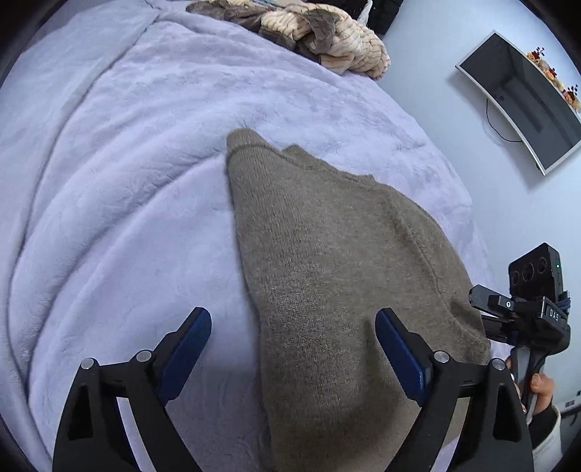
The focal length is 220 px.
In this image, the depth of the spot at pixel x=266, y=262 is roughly 13 cm.
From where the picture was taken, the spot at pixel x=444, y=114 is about 90 cm away.
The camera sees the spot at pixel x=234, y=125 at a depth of 19 cm.
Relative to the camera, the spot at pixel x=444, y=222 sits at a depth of 28 cm.
